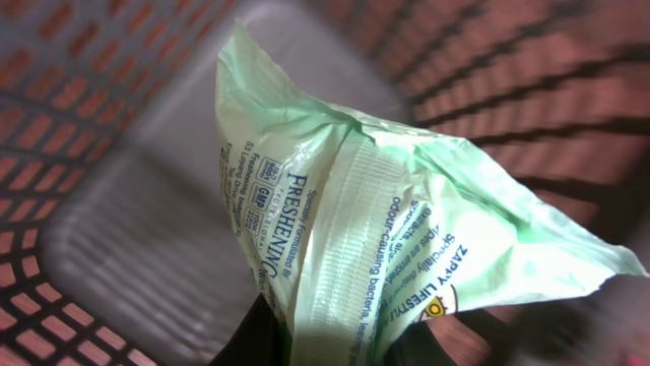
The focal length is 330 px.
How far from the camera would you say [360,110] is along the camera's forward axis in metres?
0.341

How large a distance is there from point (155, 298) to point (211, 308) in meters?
0.055

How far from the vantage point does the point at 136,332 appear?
316 mm

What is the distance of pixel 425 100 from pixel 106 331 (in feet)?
1.211

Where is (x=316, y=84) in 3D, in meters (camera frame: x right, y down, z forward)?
(-0.010, -0.101, 0.335)

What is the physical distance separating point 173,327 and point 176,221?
0.348 feet

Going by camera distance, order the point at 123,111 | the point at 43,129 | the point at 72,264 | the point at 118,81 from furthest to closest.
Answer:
the point at 72,264 → the point at 123,111 → the point at 118,81 → the point at 43,129

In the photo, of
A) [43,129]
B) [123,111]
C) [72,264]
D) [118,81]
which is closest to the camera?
[43,129]

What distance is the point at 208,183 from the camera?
1.073 feet

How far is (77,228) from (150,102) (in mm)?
137

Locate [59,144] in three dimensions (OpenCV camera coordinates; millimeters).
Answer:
(-201, -30, 246)

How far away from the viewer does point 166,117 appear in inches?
12.60

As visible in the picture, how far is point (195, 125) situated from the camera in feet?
1.063

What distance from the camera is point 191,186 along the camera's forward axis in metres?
0.325

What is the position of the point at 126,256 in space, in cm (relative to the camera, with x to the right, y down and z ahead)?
(-19.3, 7.0, 31.6)

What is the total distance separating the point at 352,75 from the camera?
338 millimetres

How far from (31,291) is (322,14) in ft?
1.159

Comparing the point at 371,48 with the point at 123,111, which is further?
the point at 371,48

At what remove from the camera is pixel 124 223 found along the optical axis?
31.6 cm

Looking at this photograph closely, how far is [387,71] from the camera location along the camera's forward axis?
0.325 metres

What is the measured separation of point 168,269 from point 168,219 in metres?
0.050

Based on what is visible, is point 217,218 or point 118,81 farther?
point 217,218

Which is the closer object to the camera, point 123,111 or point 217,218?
point 123,111
